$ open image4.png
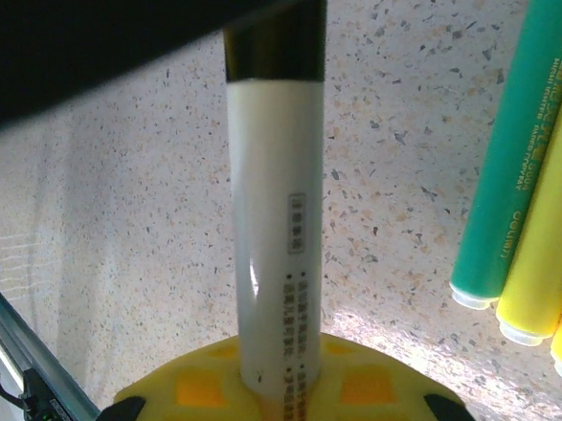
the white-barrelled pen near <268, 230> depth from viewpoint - 5.9 cm
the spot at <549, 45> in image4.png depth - 10.2 cm
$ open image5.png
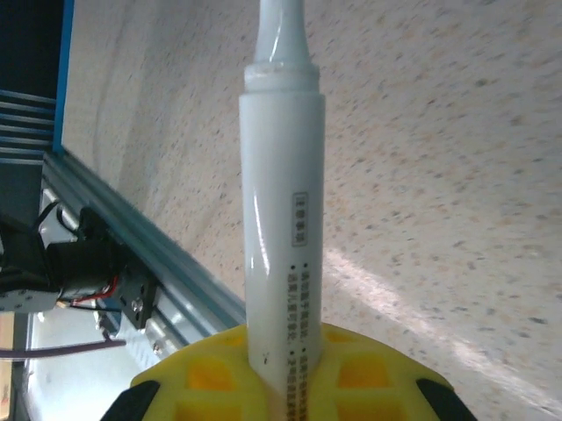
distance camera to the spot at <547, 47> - 14.4 cm
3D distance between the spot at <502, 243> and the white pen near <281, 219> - 14.2 cm
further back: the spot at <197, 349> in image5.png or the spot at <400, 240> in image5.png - the spot at <400, 240> in image5.png
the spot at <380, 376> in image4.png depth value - 7.0 cm
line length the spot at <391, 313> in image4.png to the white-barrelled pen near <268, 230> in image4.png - 11.0 cm
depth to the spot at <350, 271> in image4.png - 16.2 cm
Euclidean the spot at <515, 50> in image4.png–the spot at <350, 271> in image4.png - 9.8 cm
